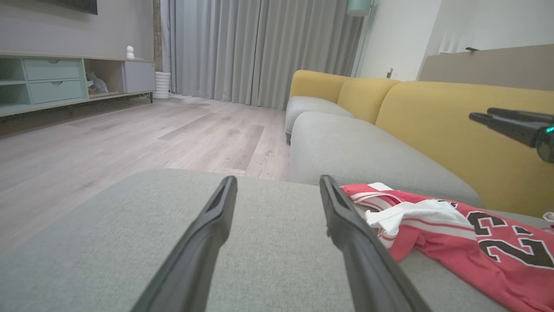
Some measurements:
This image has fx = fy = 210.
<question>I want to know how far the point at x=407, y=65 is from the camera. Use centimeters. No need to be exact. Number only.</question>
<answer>178</answer>
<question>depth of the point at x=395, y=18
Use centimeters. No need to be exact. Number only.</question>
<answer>212</answer>
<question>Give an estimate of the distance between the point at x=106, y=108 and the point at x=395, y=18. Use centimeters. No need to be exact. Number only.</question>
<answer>308</answer>
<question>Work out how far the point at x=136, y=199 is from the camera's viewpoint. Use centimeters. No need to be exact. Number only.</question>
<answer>32</answer>
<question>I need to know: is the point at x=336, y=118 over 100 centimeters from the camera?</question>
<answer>Yes</answer>
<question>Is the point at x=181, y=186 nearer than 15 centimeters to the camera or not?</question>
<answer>No</answer>
